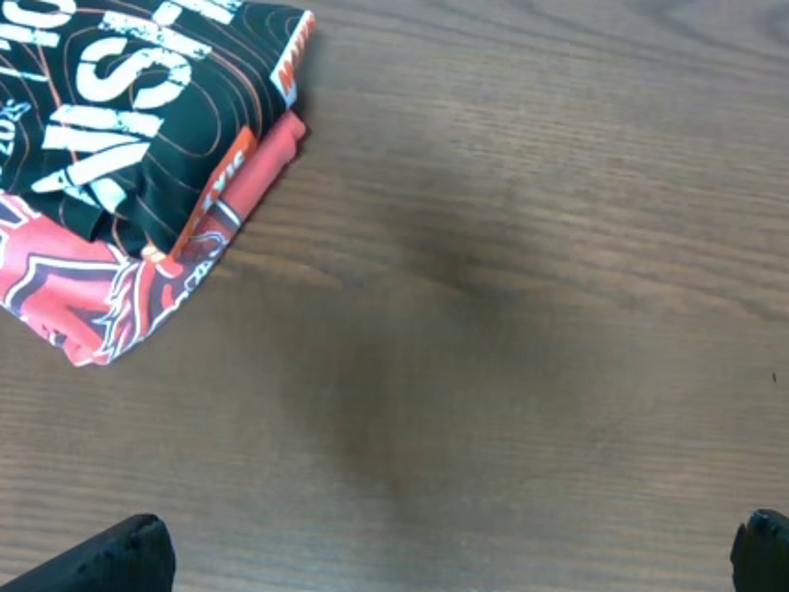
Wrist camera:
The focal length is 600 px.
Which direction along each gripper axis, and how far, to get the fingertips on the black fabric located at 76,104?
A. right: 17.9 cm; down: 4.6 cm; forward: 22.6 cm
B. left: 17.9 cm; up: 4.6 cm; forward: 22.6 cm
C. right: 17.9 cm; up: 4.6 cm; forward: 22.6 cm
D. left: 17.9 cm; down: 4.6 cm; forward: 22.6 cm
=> B. left: 17.9 cm; up: 4.6 cm; forward: 22.6 cm
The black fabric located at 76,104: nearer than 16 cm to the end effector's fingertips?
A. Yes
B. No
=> B. No
